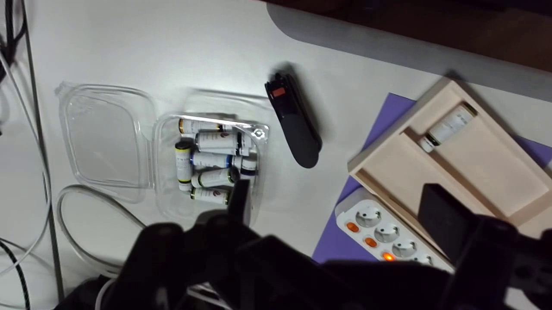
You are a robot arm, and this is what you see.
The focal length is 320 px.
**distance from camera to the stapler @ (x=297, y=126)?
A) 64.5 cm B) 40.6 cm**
B) 40.6 cm

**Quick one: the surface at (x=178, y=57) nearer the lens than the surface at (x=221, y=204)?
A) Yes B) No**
A) Yes

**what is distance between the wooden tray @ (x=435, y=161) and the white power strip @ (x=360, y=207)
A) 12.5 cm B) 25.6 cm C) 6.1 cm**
A) 12.5 cm

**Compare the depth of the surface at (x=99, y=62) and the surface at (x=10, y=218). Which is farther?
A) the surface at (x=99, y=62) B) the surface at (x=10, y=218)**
B) the surface at (x=10, y=218)

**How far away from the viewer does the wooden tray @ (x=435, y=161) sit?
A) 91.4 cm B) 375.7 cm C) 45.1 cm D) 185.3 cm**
C) 45.1 cm

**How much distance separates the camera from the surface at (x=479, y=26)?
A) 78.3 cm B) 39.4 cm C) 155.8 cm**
B) 39.4 cm

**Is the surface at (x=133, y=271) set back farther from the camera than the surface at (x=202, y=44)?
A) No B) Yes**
A) No

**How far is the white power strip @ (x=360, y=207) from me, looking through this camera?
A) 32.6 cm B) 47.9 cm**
B) 47.9 cm

